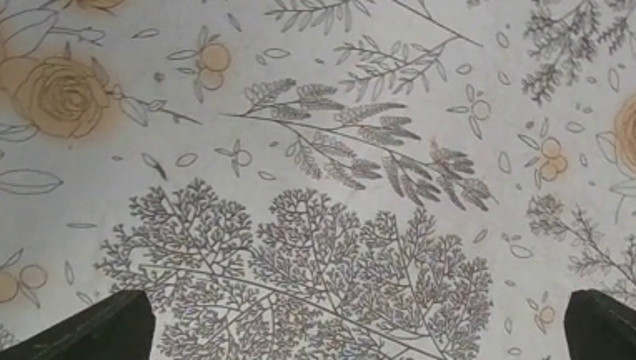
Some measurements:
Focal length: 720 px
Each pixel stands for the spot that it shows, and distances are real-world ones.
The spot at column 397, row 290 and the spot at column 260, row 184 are 2.7 inches apart.
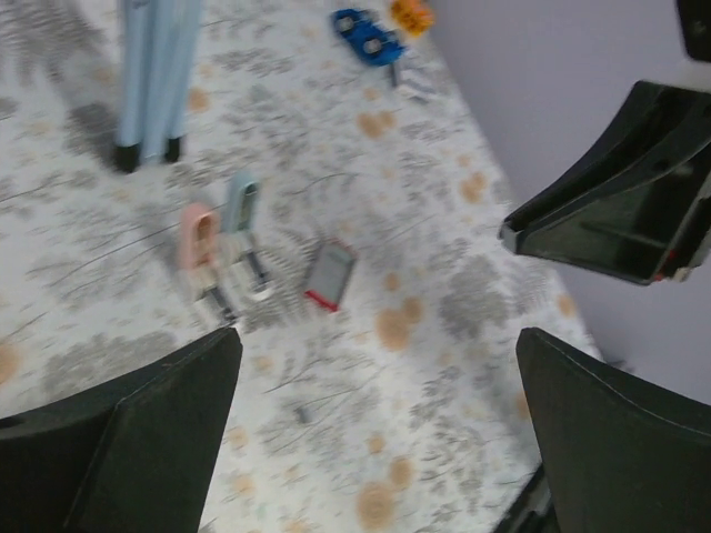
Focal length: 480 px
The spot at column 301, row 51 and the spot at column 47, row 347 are 16.9 inches apart.
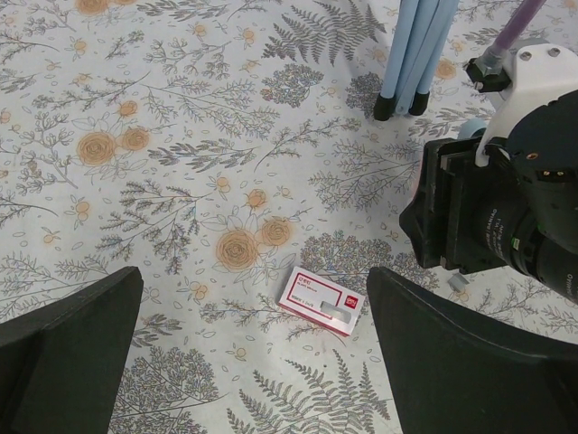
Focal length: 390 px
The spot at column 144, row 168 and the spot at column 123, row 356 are 11.5 inches apart.
